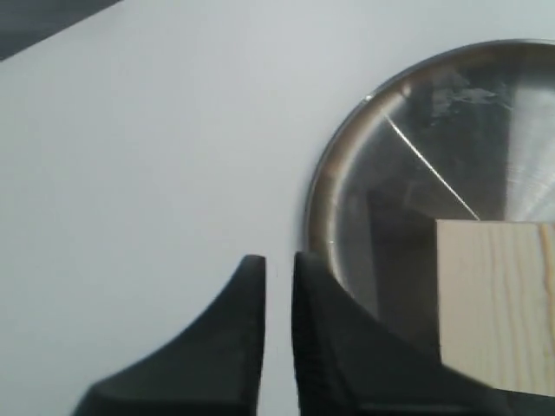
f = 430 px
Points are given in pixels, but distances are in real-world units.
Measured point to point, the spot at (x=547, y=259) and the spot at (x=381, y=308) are 12 cm apart.
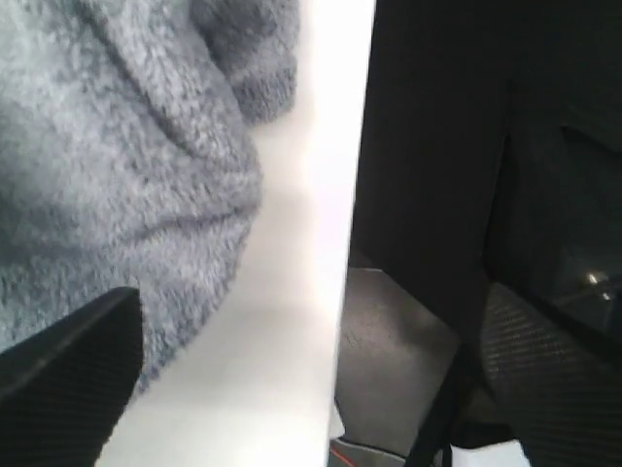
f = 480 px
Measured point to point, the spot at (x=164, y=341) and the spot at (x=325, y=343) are 7 cm apart.
